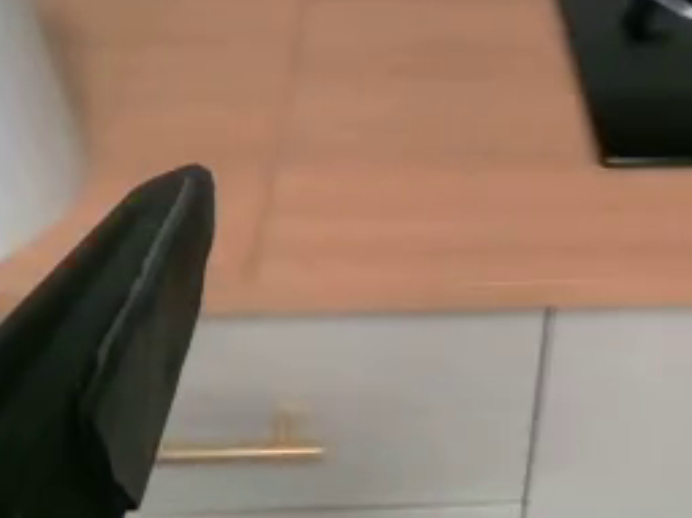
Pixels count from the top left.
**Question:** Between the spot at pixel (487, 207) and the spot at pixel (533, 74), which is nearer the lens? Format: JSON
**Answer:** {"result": "spot at pixel (487, 207)"}

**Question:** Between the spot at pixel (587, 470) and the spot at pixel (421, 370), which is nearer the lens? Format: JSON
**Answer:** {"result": "spot at pixel (421, 370)"}

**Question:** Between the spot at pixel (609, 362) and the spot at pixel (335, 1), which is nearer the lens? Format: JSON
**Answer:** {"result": "spot at pixel (609, 362)"}

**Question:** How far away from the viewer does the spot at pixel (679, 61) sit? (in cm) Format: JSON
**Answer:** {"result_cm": 59.3}

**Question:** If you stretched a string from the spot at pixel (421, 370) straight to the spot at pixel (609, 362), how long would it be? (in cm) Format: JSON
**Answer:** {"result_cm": 11.2}

